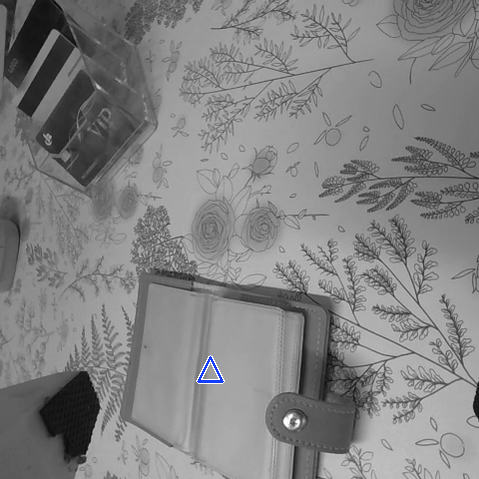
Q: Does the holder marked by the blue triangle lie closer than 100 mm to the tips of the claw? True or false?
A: False
